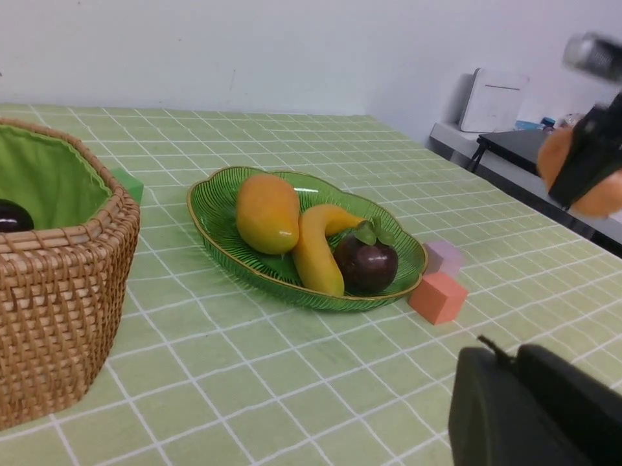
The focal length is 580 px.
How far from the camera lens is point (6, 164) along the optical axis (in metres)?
0.373

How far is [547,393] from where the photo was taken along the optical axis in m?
0.099

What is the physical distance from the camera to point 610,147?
0.459m

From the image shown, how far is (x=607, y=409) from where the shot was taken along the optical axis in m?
0.094

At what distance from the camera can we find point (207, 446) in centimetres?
35.6

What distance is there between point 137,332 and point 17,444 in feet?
0.393

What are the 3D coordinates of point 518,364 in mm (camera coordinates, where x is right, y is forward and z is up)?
(37, 107, -24)

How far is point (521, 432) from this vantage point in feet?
0.291

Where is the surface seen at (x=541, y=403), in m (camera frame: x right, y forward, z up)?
(0.038, 0.098, -0.028)

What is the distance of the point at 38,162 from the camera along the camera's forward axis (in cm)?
37.5

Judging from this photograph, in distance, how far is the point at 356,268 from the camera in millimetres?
519

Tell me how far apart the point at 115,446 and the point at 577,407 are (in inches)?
11.94

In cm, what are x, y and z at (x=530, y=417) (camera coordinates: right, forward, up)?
(3.4, 9.2, -2.8)

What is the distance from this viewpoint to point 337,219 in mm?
572
